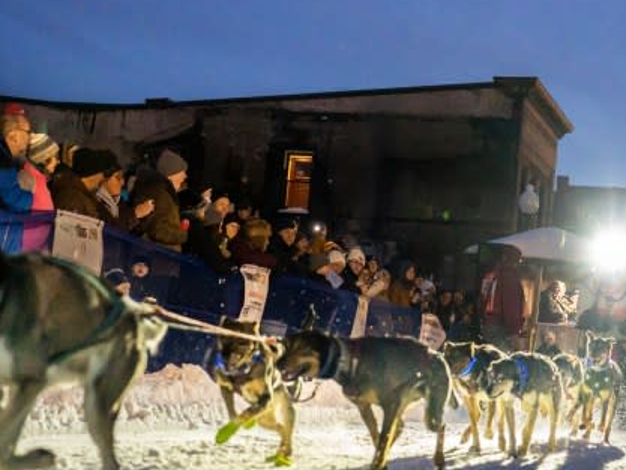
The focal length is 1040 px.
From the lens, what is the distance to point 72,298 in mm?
5103

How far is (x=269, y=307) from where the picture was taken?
14.5 meters

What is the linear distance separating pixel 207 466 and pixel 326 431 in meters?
4.86

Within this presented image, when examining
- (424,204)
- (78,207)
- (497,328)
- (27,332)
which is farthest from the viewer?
(424,204)

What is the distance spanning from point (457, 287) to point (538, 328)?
9.62 metres

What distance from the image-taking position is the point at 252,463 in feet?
27.1

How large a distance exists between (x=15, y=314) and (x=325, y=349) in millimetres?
3468

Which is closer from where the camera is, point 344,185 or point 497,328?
point 497,328

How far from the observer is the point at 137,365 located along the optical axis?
5.44 meters

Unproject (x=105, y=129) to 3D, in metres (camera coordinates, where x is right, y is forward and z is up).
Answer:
(-6.81, 34.43, 3.47)

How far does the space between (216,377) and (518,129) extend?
82.6 feet

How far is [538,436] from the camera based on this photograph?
14575 mm

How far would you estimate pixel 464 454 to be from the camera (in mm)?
10767

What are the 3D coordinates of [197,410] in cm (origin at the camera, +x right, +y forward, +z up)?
(-125, 1138, -190)

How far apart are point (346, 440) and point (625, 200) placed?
54184 mm

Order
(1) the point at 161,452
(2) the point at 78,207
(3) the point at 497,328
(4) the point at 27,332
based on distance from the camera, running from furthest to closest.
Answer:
(3) the point at 497,328 → (2) the point at 78,207 → (1) the point at 161,452 → (4) the point at 27,332

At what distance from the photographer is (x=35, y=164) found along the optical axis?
10.1 m

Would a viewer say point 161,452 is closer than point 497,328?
Yes

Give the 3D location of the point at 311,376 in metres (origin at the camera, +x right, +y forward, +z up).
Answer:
(-0.01, 7.82, -1.05)

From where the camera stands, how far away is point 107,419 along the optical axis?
524 centimetres

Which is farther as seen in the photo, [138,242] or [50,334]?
[138,242]

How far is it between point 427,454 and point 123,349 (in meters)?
5.80

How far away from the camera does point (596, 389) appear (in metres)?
14.0
